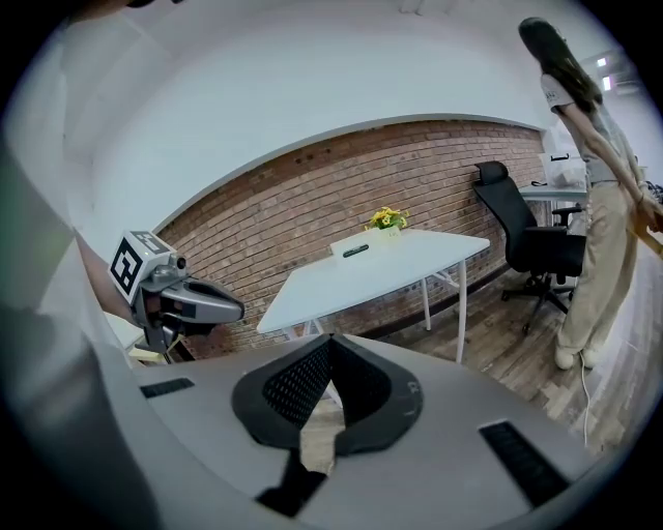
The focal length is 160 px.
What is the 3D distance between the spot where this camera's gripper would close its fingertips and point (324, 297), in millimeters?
377

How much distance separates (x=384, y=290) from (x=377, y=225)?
19.48 inches

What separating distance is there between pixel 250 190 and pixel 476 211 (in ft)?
5.381

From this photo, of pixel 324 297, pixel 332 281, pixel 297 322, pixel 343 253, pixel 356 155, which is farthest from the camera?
pixel 356 155

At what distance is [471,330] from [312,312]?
3.900 feet

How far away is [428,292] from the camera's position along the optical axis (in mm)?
1104

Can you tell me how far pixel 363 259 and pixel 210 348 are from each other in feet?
5.316

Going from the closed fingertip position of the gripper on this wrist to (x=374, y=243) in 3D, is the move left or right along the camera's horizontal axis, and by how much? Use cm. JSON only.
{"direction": "right", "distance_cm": 18.3}

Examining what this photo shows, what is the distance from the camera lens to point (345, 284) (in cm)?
52.1

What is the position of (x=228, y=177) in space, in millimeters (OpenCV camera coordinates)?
(-617, -504, 750)

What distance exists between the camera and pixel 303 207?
908 mm

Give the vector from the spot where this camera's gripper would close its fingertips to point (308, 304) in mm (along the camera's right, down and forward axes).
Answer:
(-72, 75, 365)

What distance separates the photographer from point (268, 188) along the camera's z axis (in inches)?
34.28

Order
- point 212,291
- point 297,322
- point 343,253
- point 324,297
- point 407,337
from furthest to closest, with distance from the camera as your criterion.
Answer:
point 407,337
point 343,253
point 324,297
point 297,322
point 212,291

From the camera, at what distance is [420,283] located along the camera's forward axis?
41.98 inches

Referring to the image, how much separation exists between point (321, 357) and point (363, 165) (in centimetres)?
102.5

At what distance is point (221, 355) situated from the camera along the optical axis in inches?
46.71

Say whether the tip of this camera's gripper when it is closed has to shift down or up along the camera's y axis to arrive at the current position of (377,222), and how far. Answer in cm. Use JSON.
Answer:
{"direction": "up", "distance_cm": 27.1}

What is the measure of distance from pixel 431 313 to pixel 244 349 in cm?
161.1

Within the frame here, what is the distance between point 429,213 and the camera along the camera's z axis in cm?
94.0

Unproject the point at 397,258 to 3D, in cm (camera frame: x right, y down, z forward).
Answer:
(24.0, -2.0, 56.8)

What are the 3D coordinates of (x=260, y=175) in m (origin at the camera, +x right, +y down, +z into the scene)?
(-0.454, -0.546, 0.846)

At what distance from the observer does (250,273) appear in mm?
997

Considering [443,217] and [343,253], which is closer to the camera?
[343,253]

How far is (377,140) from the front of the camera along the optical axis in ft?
2.671

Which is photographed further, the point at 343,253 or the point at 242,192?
the point at 242,192

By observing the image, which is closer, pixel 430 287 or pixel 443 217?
pixel 443 217
